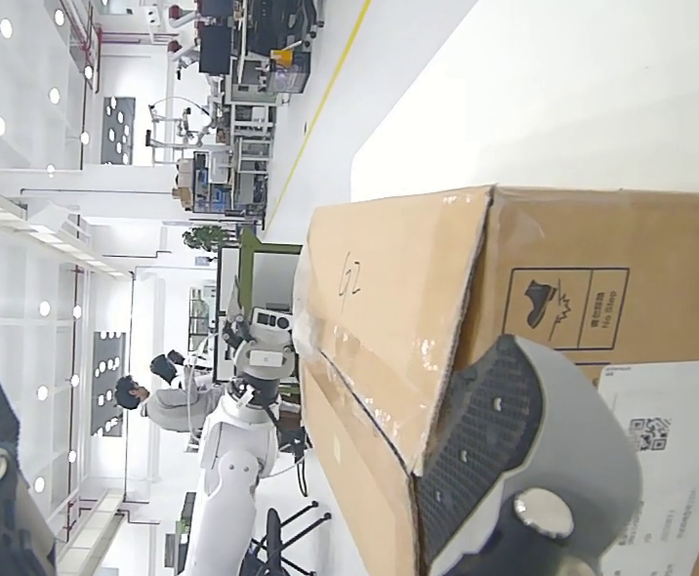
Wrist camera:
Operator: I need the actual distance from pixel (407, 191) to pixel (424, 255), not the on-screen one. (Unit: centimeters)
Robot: About 46.8 centimeters
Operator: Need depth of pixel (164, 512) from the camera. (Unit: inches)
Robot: About 231.7 inches
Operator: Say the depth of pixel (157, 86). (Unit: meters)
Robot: About 6.452 meters
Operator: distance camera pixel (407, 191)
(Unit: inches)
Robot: About 27.3 inches
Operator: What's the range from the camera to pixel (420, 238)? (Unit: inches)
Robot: About 9.7 inches
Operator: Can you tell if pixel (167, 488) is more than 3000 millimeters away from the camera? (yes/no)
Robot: Yes
